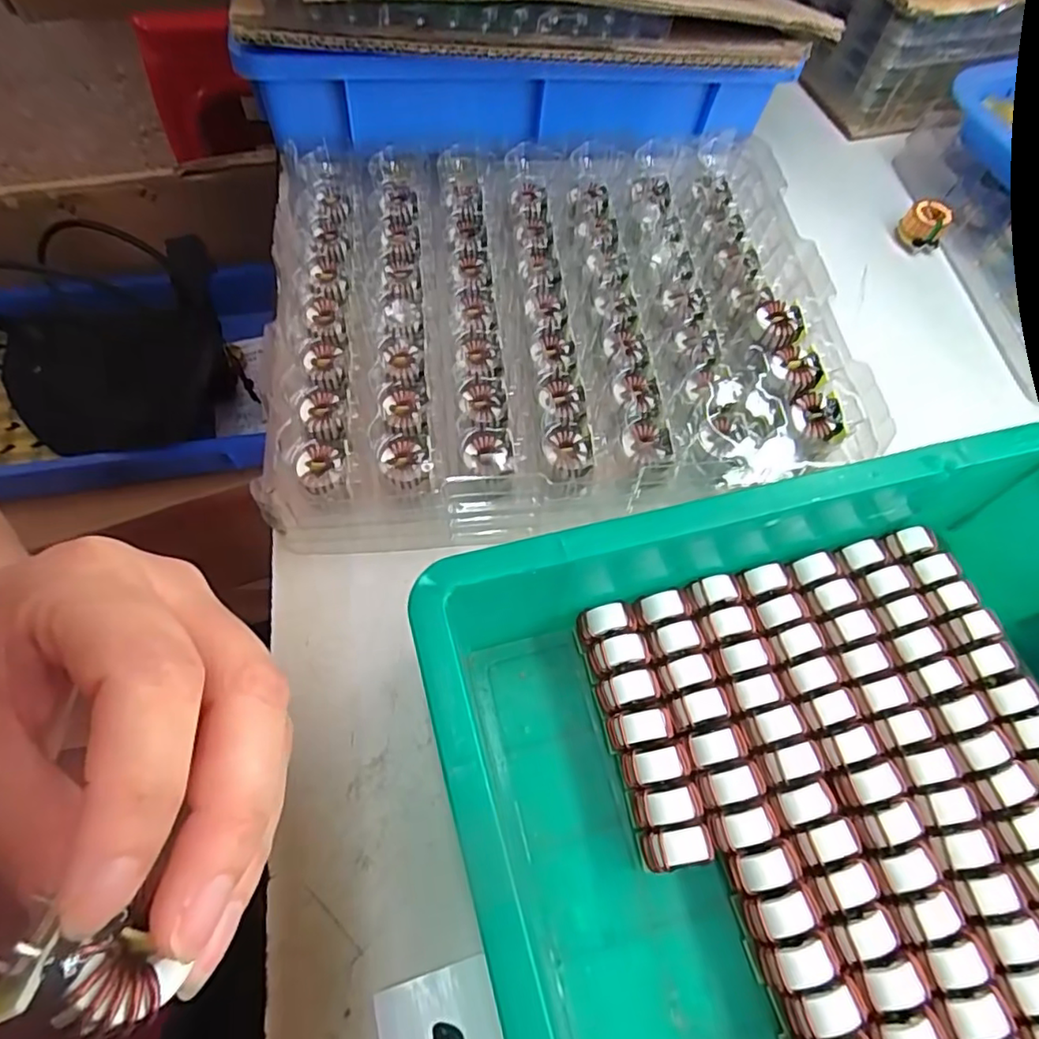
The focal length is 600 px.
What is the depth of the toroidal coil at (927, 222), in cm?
41.2
